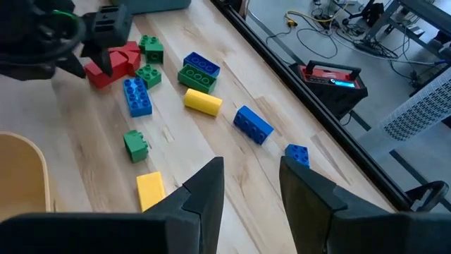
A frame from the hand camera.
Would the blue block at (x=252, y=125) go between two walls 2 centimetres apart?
No.
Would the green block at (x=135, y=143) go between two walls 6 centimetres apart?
Yes.
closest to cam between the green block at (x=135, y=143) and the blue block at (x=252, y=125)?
The green block.
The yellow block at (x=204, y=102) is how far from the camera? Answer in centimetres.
37.9 centimetres.
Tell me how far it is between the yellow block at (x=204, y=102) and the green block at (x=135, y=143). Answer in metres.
0.129 metres.
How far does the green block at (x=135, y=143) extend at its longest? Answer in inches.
1.7 inches.
